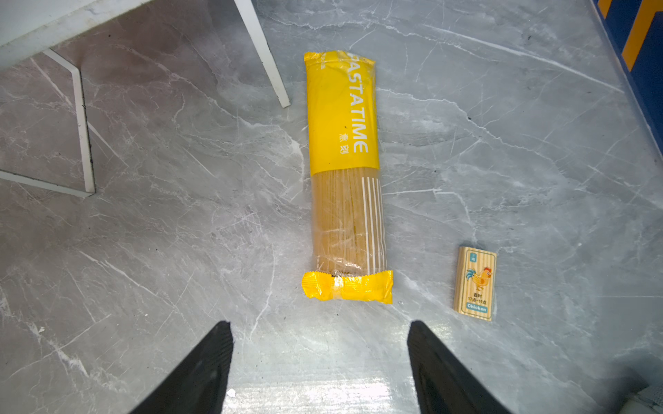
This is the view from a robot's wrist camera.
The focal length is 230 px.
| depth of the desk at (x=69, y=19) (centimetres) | 14.9 |
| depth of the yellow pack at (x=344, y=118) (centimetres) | 25.7 |
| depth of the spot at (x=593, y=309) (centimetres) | 22.0 |
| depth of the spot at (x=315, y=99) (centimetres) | 27.3 |
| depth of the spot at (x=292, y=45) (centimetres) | 32.5 |
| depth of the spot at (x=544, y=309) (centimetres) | 22.5 |
